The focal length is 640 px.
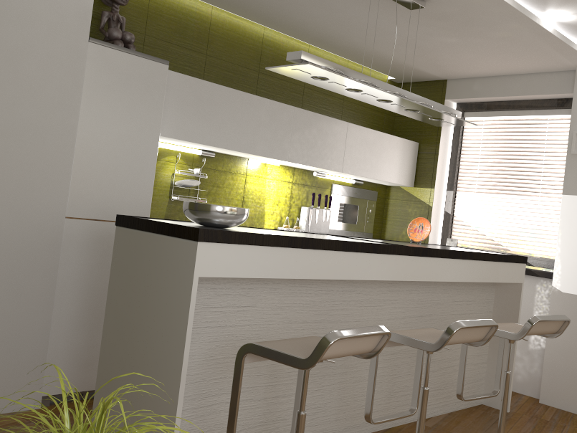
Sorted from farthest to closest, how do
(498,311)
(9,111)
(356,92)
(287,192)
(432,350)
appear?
(287,192)
(498,311)
(356,92)
(9,111)
(432,350)

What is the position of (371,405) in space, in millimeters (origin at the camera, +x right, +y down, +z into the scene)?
(394, 893, 3024)

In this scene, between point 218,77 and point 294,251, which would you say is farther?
point 218,77

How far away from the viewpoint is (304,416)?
8.02 ft

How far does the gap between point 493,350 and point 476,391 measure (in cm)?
32

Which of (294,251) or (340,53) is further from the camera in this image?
(340,53)

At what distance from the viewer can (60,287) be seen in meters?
3.59

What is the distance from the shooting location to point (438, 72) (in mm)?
5705

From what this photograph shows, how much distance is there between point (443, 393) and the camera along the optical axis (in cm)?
434

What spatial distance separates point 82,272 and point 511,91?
386 centimetres

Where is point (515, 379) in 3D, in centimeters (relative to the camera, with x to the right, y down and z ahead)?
(188, 134, 524)

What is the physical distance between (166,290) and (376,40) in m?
3.07

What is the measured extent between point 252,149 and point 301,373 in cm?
227

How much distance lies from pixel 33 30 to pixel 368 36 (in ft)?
8.25

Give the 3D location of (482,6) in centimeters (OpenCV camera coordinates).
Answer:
(121, -131, 391)

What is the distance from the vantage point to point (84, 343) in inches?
147

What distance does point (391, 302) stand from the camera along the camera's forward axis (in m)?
3.84

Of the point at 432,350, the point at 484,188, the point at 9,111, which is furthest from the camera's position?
the point at 484,188

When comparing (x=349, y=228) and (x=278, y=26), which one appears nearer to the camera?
(x=278, y=26)

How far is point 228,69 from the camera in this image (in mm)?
4843

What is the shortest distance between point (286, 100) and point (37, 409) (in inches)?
118

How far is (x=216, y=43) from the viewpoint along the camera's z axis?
474 centimetres

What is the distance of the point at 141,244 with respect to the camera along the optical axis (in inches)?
112
